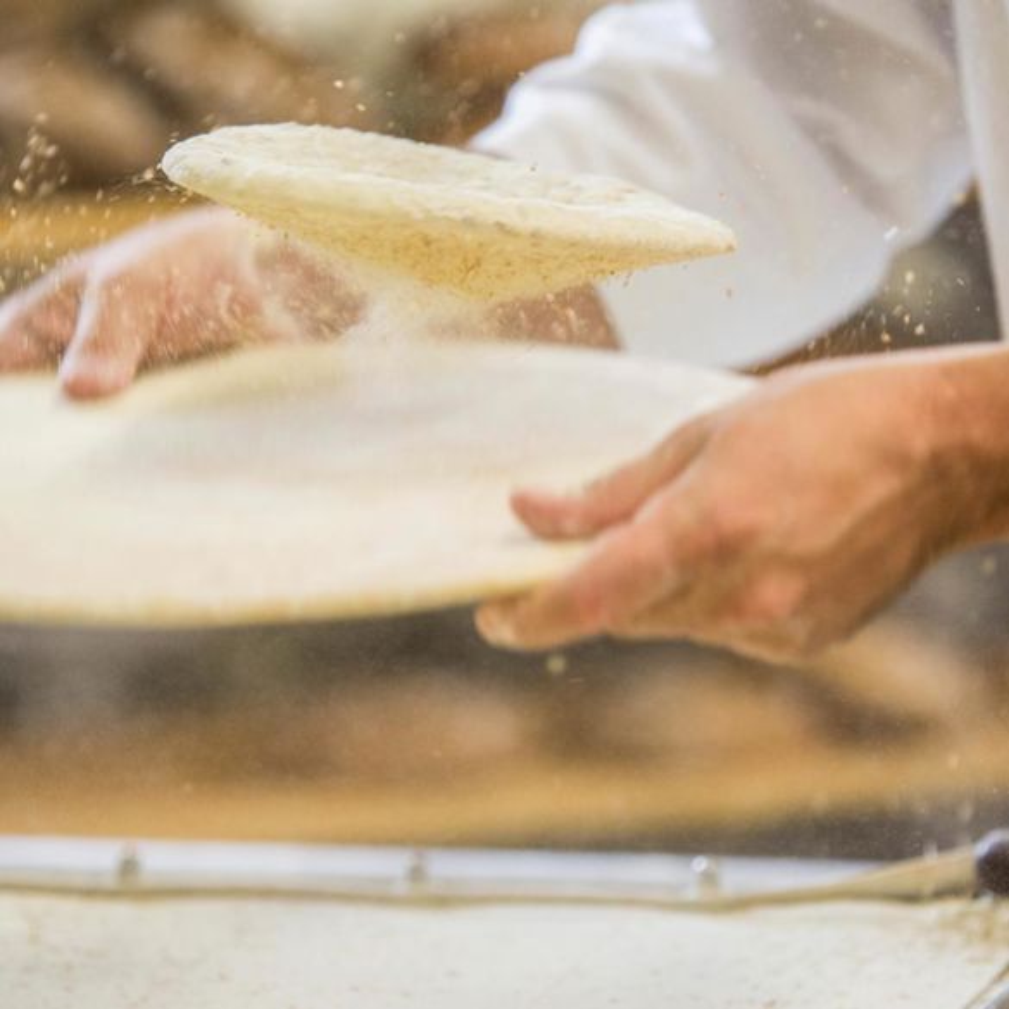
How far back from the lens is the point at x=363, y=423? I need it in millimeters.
1065 mm
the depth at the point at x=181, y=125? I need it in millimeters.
1063 mm
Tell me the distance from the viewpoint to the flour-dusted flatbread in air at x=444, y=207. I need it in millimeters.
999 mm
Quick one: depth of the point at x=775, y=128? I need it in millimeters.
1107 mm
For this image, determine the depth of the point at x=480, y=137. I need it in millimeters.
1072 mm
